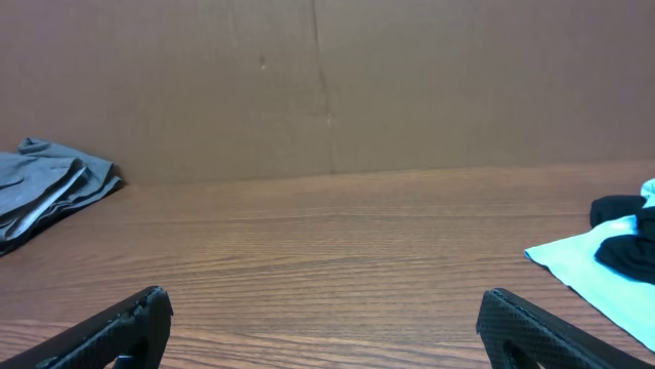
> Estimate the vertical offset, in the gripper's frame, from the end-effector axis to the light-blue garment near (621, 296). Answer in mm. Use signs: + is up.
-148
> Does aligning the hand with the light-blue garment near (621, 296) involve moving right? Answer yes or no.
Yes
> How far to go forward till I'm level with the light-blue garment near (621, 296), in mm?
161
